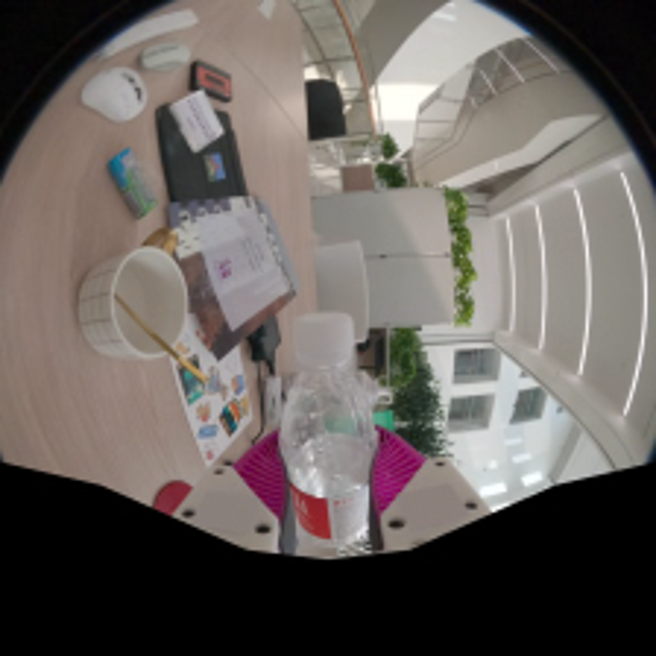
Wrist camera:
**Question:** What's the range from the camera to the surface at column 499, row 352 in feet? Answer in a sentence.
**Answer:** The distance between the camera and the surface at column 499, row 352 comes out to 19.9 feet.

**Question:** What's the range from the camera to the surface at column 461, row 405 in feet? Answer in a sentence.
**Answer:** The distance between the camera and the surface at column 461, row 405 comes out to 19.7 feet.

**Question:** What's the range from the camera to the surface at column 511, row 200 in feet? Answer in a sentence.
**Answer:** The distance between the camera and the surface at column 511, row 200 comes out to 15.9 feet.

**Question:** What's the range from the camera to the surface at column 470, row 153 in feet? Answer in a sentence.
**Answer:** The distance between the camera and the surface at column 470, row 153 comes out to 13.4 feet.

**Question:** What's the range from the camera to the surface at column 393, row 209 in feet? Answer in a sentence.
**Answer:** The distance between the camera and the surface at column 393, row 209 comes out to 8.1 feet.

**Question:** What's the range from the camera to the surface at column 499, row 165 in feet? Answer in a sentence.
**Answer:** The distance between the camera and the surface at column 499, row 165 comes out to 13.2 feet.

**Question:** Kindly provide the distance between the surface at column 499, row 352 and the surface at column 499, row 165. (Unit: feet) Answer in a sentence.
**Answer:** The distance separating the surface at column 499, row 352 and the surface at column 499, row 165 is roughly 16.6 feet.

